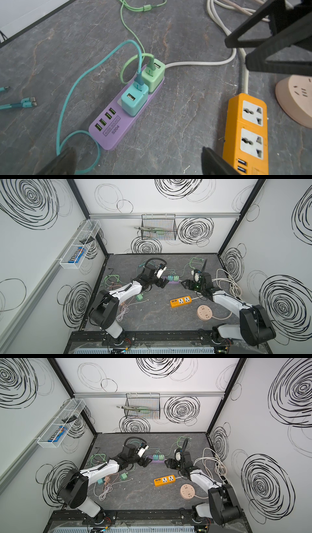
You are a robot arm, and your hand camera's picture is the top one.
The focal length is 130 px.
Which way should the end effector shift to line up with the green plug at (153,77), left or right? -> right
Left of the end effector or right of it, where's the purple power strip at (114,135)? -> left
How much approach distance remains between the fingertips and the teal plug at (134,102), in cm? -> 9.2
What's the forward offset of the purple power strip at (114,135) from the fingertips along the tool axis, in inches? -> 3.5
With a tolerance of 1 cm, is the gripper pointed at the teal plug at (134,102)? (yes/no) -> no
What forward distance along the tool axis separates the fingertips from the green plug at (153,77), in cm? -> 12.1
